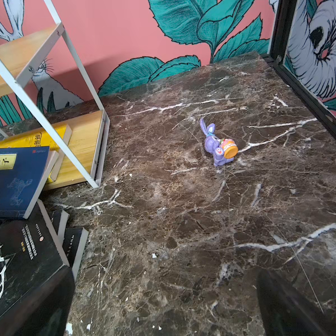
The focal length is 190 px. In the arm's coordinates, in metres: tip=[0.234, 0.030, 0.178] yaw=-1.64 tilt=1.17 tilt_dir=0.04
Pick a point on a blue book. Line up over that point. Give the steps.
Blue book: pixel (4, 179)
Spot straight below the gripper: (198, 315)
Error right in the picture ≈ -0.332 m
Error up in the picture ≈ 0.191 m
Picture right, in the arm's axes = (cos(yaw), sin(yaw)) = (cos(-1.64), sin(-1.64)) = (-0.069, -0.998)
Picture up, in the arm's axes = (-sin(yaw), cos(yaw)) = (0.998, -0.069)
Move = error right · picture right + error up · picture up = -0.332 · (-0.069, -0.998) + 0.191 · (0.998, -0.069) = (0.214, 0.318) m
Target = tip + move = (0.234, 0.030) + (0.214, 0.318) = (0.448, 0.348) m
Length of the move = √(0.214² + 0.318²) = 0.383 m
Lined up to begin with (within 0.02 m)? 0.383 ≥ 0.02, so no
